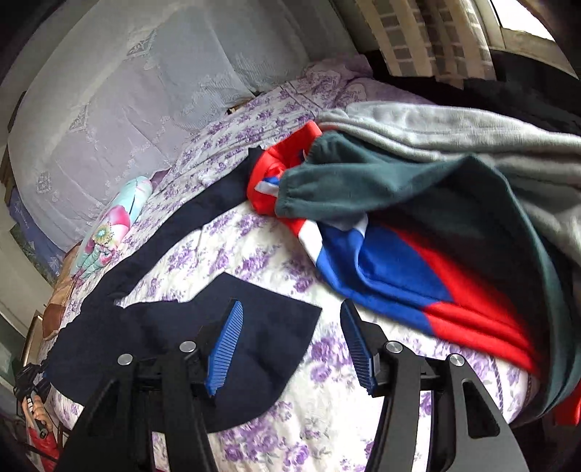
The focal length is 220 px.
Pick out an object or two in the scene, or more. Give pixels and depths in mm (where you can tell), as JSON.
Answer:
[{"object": "padded headboard", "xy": [126, 90]}, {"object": "purple-flowered cover", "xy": [254, 247], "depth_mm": 286}, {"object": "dark green fleece", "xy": [381, 185], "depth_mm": 186}]

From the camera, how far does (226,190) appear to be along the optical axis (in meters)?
0.407

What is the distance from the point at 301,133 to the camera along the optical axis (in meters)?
0.316

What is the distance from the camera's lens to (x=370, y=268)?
0.185 m

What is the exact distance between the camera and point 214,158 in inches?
25.79

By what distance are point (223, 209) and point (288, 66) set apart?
605mm

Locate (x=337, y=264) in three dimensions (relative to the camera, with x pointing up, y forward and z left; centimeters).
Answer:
(-1.4, 19.3, -4.0)

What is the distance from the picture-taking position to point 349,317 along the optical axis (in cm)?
9.9

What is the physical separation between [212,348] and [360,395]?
0.362 feet

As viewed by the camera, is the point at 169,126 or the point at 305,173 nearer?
the point at 305,173

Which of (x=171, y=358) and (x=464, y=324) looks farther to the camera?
(x=464, y=324)

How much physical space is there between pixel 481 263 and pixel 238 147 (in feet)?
2.178

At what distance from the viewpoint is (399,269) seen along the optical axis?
17.3 centimetres

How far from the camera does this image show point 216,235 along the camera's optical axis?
35.5 centimetres

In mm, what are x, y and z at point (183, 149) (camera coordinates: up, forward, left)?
(383, 740, 419)

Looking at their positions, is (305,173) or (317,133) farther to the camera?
(317,133)

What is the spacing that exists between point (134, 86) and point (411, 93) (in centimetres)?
95.5

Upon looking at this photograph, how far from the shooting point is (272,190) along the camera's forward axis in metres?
0.320
